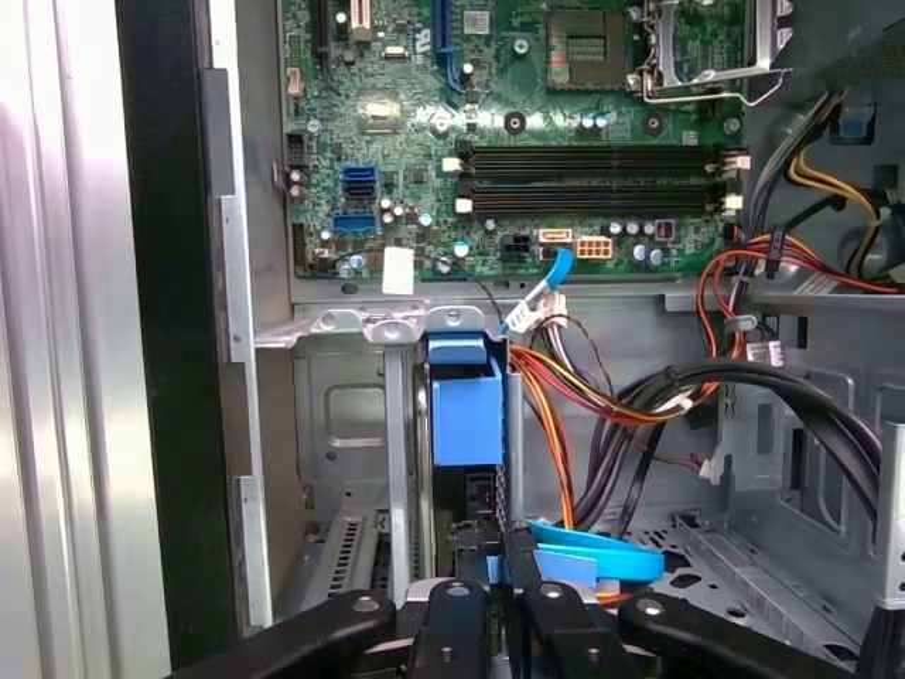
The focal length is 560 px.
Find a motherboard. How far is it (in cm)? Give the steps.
Location: (478, 135)
Opposite edges: (286, 140), (740, 140)
Apparent size = 740 - 286 = 454 px
Real size ≈ 25.0 cm
Distance = focal length · real size / apparent size = 560 · 25.0 / 454 = 30.8 cm
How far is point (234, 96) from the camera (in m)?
0.149
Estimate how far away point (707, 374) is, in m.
0.272
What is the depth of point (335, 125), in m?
0.300
